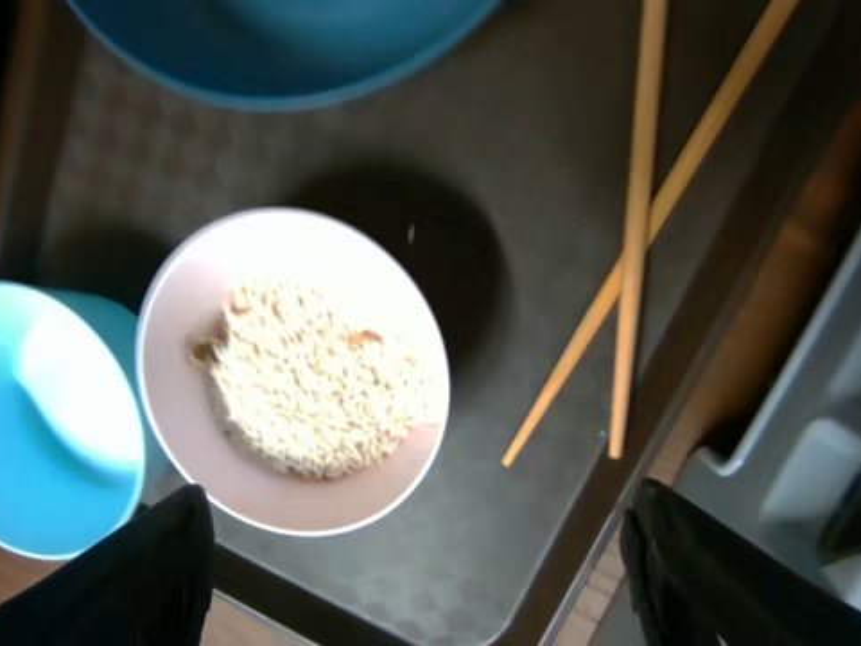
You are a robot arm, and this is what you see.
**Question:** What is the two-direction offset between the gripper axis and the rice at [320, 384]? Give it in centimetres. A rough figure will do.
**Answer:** The sideways and vertical offset from the gripper's axis to the rice at [320, 384] is 4 centimetres left and 5 centimetres down.

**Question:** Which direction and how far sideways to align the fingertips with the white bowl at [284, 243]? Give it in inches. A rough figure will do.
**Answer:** It's 2 inches left.

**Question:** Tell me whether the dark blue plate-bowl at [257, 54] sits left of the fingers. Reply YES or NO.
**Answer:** YES

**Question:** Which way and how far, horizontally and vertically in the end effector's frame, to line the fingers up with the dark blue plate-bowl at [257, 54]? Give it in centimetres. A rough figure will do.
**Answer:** It's 6 centimetres left and 7 centimetres up in the gripper's frame.

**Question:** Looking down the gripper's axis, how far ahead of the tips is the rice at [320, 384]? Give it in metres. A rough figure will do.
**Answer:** 0.14 metres forward.

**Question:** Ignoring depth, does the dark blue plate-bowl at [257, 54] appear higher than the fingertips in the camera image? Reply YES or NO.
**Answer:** YES.

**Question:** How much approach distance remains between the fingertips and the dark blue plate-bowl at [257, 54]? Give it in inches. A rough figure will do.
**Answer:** 7 inches or so.

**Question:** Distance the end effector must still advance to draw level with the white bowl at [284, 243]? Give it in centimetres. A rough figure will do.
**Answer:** 14 centimetres or so.

